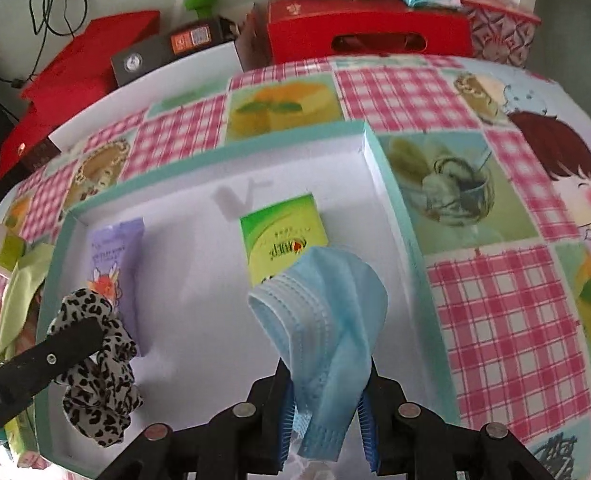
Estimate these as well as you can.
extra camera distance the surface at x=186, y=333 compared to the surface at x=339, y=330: 3.3 inches
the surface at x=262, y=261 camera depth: 6.2 inches
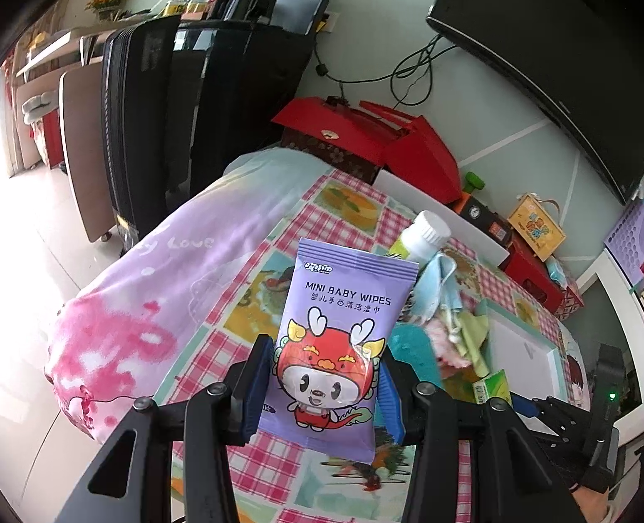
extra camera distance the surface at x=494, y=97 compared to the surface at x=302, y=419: 18.1 inches
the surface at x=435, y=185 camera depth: 21.3 inches
